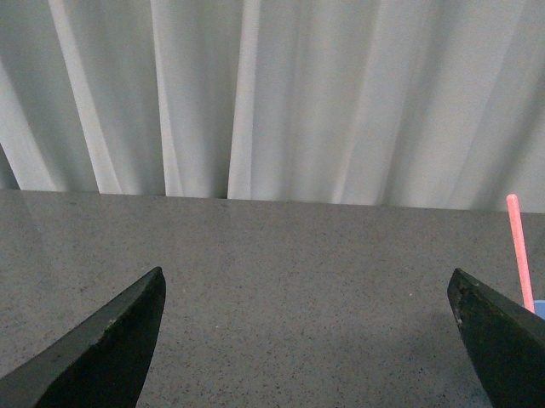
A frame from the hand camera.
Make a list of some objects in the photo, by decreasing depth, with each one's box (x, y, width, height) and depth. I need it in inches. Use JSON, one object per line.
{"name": "white curtain", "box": [0, 0, 545, 212], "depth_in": 22.9}
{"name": "blue container", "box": [534, 300, 11, 19], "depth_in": 12.5}

